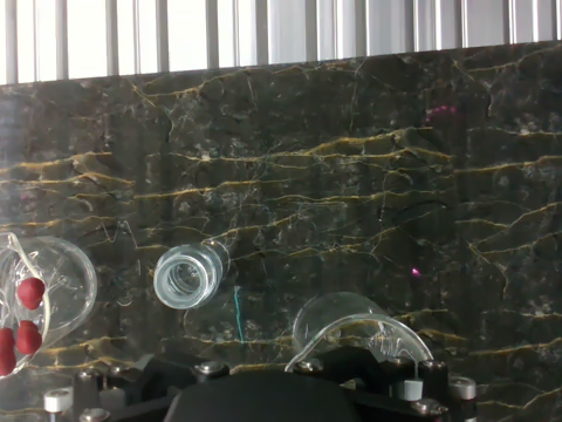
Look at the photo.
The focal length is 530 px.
[request] Is the separation between point 245,217 and the camera under 300 mm?
Options: No | Yes
[reply] No
[request] what's the real distance point 486,365 to point 245,217
Options: 150 mm | 99 mm | 227 mm
[reply] 227 mm
[request] Can you tell if point 141,147 is more than 270 mm away from the camera?
Options: No | Yes
[reply] Yes
[request] From where this photo was taken, how far away is point 262,199?
Options: 423 mm | 709 mm
[reply] 423 mm
[request] How far from point 141,147 is point 262,199?
Options: 106 mm | 53 mm | 27 mm | 14 mm
[reply] 106 mm
[request] Check whether the distance from the camera to point 491,157 exceeds 860 mm.
Options: No | Yes
[reply] No
[request] Camera-to-point 542,172 range?
Options: 432 mm | 273 mm
[reply] 432 mm
